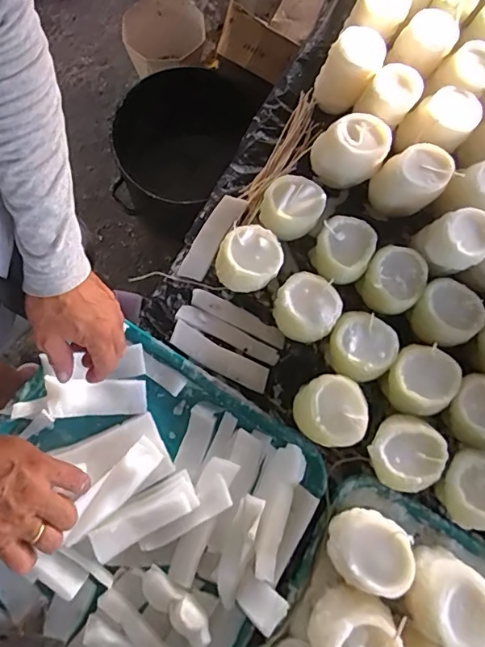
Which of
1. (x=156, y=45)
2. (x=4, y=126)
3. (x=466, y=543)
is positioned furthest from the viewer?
(x=156, y=45)

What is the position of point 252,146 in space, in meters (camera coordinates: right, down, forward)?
(0.014, -0.244, 0.650)

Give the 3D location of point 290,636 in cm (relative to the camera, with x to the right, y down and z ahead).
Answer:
(4.5, 31.1, 58.0)

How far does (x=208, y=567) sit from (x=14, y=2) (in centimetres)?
55.7

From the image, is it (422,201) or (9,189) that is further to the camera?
(422,201)

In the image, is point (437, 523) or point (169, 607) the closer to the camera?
point (169, 607)

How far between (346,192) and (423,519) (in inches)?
15.27

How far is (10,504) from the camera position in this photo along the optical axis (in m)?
0.462

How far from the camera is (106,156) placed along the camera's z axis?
1.293 meters

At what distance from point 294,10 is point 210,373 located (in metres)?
0.862

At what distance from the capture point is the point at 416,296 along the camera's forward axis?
60.1cm

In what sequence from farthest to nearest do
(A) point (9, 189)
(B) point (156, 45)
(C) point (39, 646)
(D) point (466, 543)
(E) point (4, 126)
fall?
(B) point (156, 45)
(D) point (466, 543)
(C) point (39, 646)
(A) point (9, 189)
(E) point (4, 126)

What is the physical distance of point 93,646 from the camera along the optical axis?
542 millimetres

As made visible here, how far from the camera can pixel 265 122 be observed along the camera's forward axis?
2.162 ft

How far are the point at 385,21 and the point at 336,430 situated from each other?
49.9cm

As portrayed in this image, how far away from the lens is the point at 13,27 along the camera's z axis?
0.324 m

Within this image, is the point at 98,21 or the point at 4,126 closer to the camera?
the point at 4,126

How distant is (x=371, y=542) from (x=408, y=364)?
0.180m

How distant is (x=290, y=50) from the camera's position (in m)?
0.948

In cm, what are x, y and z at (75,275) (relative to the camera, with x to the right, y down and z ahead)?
(-15.7, -4.7, 45.0)

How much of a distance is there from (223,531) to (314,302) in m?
0.259

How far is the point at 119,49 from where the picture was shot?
1306mm

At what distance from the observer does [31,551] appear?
481 mm
